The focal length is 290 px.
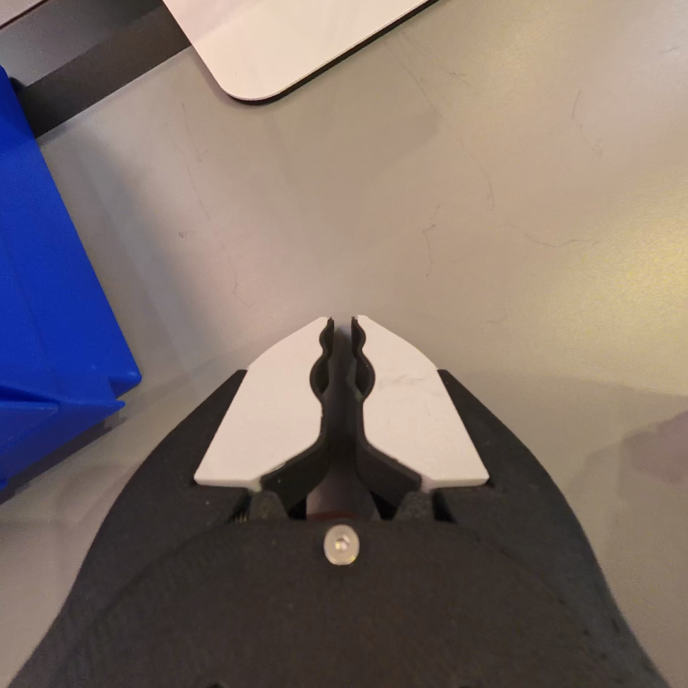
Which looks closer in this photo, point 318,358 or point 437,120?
point 318,358

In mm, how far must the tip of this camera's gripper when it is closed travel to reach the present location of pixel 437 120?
130

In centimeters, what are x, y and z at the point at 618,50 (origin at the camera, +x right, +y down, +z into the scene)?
(15.1, -16.1, 15.8)

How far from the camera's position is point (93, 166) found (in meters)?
0.186

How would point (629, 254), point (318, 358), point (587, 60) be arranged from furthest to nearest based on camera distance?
point (587, 60) > point (629, 254) > point (318, 358)

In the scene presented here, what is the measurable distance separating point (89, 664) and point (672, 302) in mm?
216

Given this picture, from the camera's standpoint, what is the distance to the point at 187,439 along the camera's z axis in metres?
0.071

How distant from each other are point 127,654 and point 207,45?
11.26 inches

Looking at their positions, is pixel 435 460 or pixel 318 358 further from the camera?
pixel 318 358

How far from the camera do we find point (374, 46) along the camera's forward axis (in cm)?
17.8

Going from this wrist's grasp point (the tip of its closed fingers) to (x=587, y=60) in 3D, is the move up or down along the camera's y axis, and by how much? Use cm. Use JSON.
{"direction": "up", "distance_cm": 14.7}

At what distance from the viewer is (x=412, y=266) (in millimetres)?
150

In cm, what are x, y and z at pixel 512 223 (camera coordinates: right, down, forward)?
(8.7, -6.2, 14.8)

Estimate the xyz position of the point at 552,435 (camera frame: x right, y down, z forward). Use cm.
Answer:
(9.3, 4.1, 12.8)

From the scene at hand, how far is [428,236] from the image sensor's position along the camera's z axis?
15.2cm

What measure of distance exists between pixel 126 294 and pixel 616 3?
325 millimetres

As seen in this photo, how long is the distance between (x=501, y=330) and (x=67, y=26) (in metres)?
0.367

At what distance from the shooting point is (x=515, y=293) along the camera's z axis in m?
0.142

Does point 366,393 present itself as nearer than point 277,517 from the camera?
No

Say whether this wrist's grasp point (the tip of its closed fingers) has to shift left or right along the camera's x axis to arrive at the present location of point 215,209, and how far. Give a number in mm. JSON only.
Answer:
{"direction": "left", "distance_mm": 76}

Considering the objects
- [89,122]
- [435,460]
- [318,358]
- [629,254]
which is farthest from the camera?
[89,122]

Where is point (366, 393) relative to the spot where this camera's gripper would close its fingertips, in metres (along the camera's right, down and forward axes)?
(0.008, 0.028, -0.042)

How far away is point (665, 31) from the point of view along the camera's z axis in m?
0.157

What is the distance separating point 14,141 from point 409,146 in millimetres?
227

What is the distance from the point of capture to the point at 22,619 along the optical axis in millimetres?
139

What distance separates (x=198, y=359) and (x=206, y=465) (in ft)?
0.335

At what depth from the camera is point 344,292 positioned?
0.498 ft
